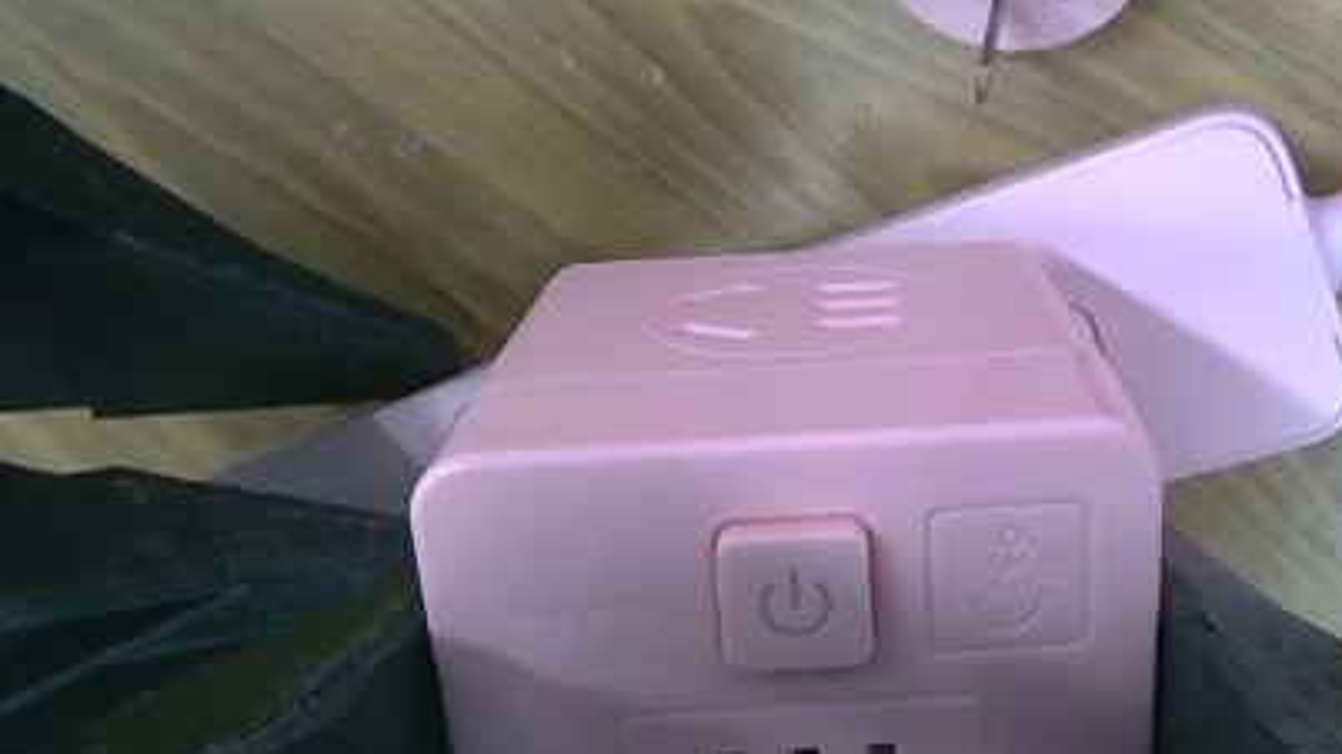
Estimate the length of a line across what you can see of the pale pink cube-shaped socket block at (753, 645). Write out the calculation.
Real size ≈ 5.8 cm
Opposite edges: (438, 665), (1154, 621)
Size in pixels = √((1154 - 438)² + (665 - 621)²) = 717 px
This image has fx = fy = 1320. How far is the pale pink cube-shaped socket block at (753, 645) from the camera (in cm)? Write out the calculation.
Depth = focal length · real size / size in pixels = 1320 · 5.8 / 717 = 10.7 cm
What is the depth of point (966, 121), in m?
0.192
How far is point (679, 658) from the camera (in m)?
0.105
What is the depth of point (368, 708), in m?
0.098
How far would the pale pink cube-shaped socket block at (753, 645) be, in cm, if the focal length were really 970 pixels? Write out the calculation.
Depth = focal length · real size / size in pixels = 970 · 5.8 / 717 = 7.8 cm
